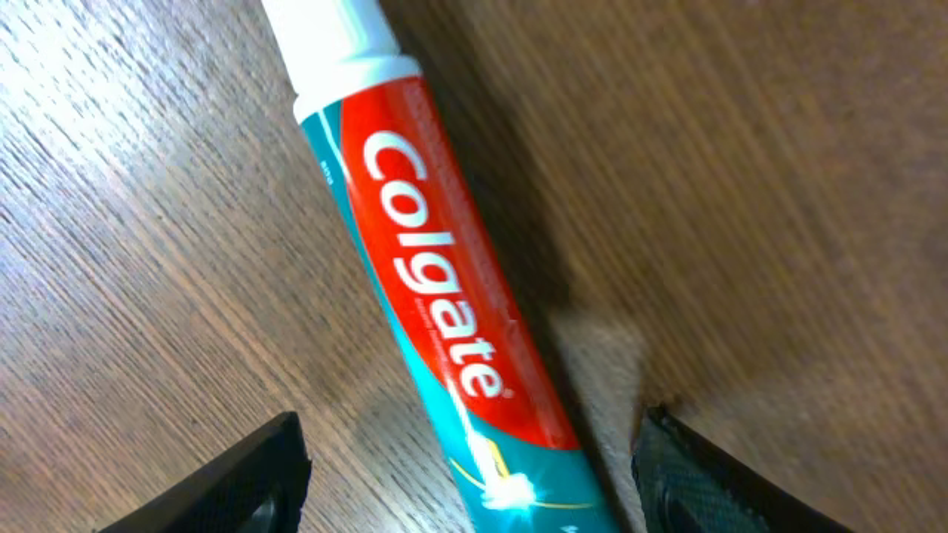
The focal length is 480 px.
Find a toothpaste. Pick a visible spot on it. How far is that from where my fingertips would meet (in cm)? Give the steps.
Where the fingertips would meet: at (470, 437), depth: about 9.5 cm
Toothpaste: at (363, 110), depth: about 7.4 cm
Forward = object depth - fingertip depth = 7.4 - 9.5 = -2.1 cm
Right of the fingertips: about -1.6 cm
Down from the fingertips: about -5.8 cm
Total distance = sqrt(forward^2 + right^2 + down^2) = sqrt((-2.1)^2 + (-1.6)^2 + (-5.8)^2) = 6.4 cm
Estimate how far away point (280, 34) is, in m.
0.075
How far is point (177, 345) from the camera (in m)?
0.108
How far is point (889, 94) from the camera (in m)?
0.084
